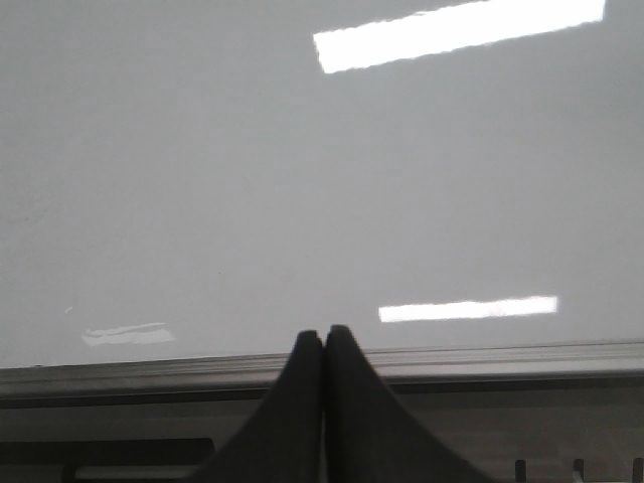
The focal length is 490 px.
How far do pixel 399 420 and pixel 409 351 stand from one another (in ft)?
0.813

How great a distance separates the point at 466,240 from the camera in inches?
12.58

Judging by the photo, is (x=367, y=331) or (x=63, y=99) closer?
(x=367, y=331)

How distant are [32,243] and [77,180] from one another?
0.059 m

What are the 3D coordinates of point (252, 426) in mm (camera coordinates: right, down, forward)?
(-11, 30, 75)

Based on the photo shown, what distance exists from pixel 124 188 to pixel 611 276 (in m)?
0.340

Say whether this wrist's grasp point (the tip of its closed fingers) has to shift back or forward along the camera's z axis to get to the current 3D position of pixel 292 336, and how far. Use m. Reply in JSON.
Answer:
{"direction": "forward", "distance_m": 0.213}

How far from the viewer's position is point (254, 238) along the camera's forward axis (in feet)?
1.141

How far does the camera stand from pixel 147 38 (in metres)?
0.399

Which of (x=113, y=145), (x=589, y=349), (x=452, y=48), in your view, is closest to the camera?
(x=589, y=349)

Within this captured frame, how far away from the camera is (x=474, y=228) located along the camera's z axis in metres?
0.320

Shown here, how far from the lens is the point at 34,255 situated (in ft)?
1.253

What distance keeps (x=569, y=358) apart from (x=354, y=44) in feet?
0.833

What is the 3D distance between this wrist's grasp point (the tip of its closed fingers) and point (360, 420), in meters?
0.041

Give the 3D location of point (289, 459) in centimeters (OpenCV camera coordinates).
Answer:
(-0.5, 3.0, 6.6)

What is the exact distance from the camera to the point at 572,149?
12.54 inches

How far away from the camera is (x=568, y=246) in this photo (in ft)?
1.011

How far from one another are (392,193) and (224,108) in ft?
0.475

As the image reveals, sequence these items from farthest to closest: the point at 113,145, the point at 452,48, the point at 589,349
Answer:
1. the point at 113,145
2. the point at 452,48
3. the point at 589,349

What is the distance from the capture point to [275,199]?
1.150ft

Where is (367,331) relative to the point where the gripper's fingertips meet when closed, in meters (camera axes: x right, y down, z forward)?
(0.026, 0.034, 0.204)

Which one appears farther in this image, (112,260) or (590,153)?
(112,260)

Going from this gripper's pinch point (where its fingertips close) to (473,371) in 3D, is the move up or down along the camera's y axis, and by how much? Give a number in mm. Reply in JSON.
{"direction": "down", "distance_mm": 55}

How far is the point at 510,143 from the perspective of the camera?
326mm

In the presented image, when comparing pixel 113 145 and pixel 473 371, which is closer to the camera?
pixel 473 371

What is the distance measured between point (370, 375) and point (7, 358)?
378 mm

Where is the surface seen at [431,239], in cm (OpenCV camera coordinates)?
(6.9, 0.6, 32.4)
